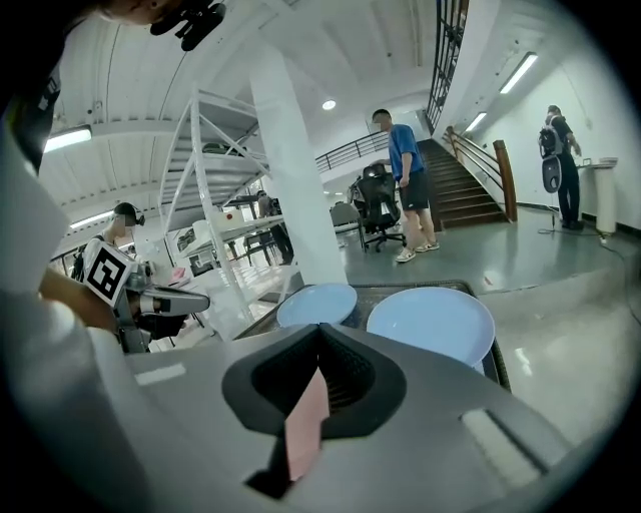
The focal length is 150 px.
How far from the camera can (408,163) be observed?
1228 millimetres

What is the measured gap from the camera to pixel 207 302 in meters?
0.198

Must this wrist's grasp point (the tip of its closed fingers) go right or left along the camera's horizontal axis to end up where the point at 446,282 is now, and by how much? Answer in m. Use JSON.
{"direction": "right", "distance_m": 0.374}

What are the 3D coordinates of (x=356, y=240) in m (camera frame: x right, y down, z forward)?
(0.668, -0.152, 2.997)

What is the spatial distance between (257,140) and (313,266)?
5.733 meters

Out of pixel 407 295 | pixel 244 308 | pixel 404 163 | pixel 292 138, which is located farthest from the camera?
pixel 404 163

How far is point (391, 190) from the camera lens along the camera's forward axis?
5.862 feet

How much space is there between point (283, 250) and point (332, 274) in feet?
6.133

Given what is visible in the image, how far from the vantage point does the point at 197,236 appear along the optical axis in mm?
765

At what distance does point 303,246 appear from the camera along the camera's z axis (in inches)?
36.92

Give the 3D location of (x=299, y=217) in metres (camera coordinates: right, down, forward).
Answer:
(-0.139, -0.185, 0.895)

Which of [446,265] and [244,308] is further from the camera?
[446,265]

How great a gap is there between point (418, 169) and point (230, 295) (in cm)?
194.7

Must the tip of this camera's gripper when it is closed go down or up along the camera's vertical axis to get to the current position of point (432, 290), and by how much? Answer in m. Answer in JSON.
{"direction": "down", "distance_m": 0.051}

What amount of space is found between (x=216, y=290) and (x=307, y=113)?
7.272 metres

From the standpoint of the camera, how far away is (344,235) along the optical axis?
392.7cm

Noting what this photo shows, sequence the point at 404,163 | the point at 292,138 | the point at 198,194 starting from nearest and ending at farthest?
the point at 292,138
the point at 198,194
the point at 404,163

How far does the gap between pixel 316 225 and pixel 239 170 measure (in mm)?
704

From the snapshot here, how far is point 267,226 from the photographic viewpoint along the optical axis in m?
1.293

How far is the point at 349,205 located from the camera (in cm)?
197.4

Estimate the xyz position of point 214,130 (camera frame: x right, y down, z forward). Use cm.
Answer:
(-60.3, -65.7, 60.2)

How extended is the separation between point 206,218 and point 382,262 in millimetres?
1655

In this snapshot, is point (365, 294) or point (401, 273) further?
point (401, 273)

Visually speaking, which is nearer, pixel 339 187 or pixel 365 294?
pixel 365 294

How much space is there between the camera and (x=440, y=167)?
2898 mm

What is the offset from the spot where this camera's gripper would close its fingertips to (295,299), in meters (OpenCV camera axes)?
(-0.089, 0.127, 0.410)

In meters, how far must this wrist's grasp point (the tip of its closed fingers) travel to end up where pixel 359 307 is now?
0.368
